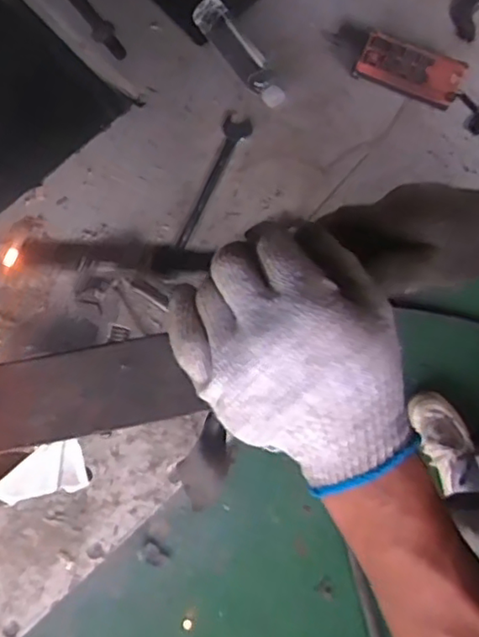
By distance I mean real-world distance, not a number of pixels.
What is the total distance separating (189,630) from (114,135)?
1.06 m

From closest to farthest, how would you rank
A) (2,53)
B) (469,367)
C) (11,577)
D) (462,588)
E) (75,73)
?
(462,588) < (11,577) < (2,53) < (75,73) < (469,367)

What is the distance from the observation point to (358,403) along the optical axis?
0.31 metres

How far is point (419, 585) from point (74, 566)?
26.38 inches

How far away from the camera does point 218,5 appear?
0.94 meters

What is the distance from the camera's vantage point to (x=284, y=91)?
94.4 centimetres

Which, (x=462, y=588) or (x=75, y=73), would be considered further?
(x=75, y=73)

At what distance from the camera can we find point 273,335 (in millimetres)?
301

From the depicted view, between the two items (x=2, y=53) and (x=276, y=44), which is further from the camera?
(x=2, y=53)

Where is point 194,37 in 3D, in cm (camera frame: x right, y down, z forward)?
(-7.7, -48.6, 98.0)

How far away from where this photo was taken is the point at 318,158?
3.114 ft

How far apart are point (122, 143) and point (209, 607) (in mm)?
1025

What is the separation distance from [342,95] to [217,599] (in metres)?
1.10

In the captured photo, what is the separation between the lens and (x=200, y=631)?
4.561ft

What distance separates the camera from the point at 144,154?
0.96m

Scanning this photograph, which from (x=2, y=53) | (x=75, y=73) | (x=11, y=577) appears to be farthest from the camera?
(x=75, y=73)

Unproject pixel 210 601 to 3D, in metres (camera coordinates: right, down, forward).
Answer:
(-0.066, 0.616, 1.400)

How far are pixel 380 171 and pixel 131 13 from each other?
494mm

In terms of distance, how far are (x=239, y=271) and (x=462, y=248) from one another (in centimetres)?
19.2

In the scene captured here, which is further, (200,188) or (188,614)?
(188,614)

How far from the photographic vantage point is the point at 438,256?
0.43m

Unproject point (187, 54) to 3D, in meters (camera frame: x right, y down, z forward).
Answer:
(-0.089, -0.457, 0.984)

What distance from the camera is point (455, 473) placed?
1.31 metres
